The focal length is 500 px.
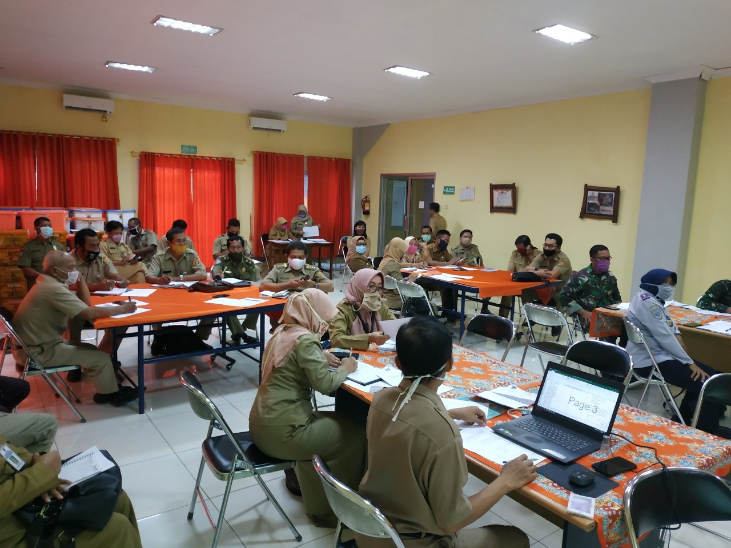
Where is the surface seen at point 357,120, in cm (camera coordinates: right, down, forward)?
(-18, -327, 1063)

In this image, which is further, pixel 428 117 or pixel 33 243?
pixel 428 117

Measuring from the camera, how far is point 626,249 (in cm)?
664

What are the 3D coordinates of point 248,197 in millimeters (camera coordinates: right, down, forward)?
(-2403, -1561, 10234)

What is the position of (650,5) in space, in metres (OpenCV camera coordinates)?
(2.19, -2.06, 3.84)

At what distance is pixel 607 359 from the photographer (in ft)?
9.73

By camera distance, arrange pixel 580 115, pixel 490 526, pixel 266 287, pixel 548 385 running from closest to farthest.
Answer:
1. pixel 490 526
2. pixel 548 385
3. pixel 266 287
4. pixel 580 115

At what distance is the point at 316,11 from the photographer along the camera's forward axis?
4.25 m

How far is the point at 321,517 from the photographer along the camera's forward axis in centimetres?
251

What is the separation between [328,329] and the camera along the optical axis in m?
2.98

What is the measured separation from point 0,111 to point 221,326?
5.95 meters

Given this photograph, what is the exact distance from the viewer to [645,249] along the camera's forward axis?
6293 millimetres

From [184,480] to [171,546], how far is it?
0.58 metres

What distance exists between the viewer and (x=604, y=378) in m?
1.88

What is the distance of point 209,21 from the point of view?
4.62 metres

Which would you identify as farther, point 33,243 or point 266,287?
point 33,243

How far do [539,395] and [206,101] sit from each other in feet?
28.1

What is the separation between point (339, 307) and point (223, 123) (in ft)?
25.2

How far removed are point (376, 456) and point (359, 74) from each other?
5857 mm

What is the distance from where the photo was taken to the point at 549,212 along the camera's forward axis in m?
7.55

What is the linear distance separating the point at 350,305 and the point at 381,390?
1643 mm

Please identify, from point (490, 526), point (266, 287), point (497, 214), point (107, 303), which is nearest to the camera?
point (490, 526)

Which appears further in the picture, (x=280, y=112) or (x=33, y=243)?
(x=280, y=112)
